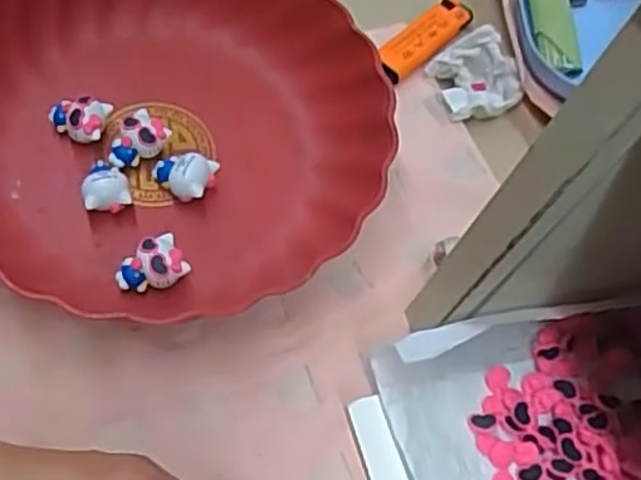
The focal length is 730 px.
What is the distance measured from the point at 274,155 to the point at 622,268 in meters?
0.184

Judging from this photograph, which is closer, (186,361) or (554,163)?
(554,163)

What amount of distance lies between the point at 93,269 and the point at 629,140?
24.6cm

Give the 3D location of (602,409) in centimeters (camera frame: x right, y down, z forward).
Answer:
(11.9, 7.3, 36.0)

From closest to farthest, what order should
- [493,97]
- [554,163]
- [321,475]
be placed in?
[554,163], [321,475], [493,97]

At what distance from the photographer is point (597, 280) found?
1.204ft

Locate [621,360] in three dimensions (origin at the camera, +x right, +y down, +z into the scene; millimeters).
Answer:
(135, 55, 384)

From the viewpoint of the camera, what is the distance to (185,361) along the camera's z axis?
1.173 ft

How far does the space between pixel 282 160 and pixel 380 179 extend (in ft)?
0.261

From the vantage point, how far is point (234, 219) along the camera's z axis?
395 millimetres

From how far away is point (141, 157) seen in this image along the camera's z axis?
39.6 cm

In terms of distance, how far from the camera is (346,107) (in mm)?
426

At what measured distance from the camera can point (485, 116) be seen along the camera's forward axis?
0.464m

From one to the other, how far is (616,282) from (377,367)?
0.115 meters

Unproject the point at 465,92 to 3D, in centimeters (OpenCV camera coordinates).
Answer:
(8.2, -8.9, 46.2)

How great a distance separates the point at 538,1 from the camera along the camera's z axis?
0.538 meters

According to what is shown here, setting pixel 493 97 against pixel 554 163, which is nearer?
pixel 554 163

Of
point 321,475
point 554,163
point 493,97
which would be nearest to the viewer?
point 554,163

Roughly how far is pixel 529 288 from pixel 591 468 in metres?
0.077

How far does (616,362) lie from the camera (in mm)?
384

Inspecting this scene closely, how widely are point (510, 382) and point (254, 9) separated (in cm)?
25.7

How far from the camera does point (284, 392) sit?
0.360 m
